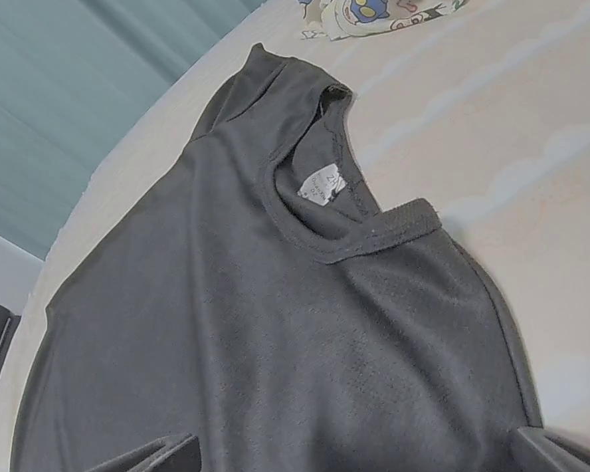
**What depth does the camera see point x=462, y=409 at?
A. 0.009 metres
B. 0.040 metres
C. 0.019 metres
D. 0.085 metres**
D.

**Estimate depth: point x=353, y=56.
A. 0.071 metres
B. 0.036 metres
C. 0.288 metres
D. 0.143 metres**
C.

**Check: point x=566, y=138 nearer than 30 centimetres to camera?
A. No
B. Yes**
B.

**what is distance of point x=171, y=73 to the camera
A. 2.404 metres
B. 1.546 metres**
B.

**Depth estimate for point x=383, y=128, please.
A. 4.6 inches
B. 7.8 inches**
B.

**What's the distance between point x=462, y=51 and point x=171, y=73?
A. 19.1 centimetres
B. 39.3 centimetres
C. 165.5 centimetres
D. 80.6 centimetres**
C.

